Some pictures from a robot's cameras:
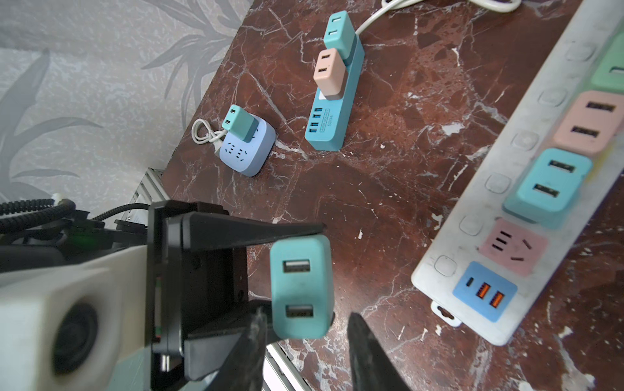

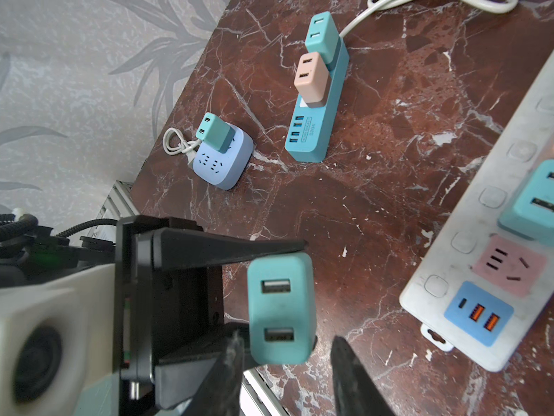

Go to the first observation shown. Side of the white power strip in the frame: right.
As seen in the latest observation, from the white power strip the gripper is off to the left.
